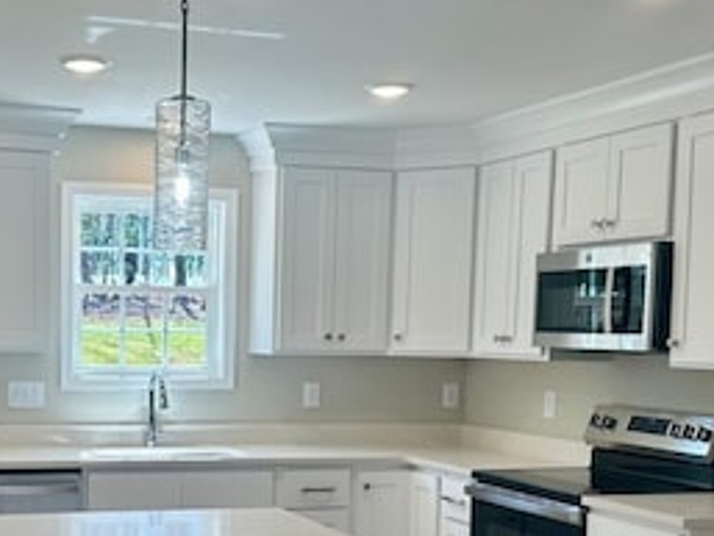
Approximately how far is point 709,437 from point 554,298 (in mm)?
863

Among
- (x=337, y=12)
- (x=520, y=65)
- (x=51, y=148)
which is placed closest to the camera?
(x=337, y=12)

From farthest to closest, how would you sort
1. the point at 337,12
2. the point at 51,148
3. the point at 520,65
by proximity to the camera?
the point at 51,148
the point at 520,65
the point at 337,12

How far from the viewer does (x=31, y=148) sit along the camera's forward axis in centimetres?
515

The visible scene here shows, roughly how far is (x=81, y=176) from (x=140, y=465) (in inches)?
57.5

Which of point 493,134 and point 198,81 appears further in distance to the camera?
point 493,134

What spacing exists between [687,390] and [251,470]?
1.76 metres

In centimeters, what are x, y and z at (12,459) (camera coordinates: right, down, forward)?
(-139, 77, 469)

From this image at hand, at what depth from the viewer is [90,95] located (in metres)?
4.82

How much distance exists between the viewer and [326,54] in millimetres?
4175

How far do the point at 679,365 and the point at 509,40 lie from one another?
1.30 m

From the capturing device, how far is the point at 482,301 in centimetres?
554

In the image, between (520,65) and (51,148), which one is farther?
(51,148)

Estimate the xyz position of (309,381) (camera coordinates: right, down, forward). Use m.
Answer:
(-0.23, 0.56, 5.94)

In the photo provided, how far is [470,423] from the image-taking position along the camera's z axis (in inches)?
242

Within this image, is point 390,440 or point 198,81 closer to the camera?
point 198,81

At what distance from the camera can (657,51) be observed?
420 cm

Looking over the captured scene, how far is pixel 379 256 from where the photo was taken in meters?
5.78

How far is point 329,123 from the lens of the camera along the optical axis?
549cm

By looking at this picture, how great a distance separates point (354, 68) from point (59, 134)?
150cm

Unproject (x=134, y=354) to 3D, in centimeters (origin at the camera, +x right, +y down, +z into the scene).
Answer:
(-105, 40, 563)

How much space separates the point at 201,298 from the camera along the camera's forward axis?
5798mm

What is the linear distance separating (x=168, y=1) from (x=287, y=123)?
1.99 meters
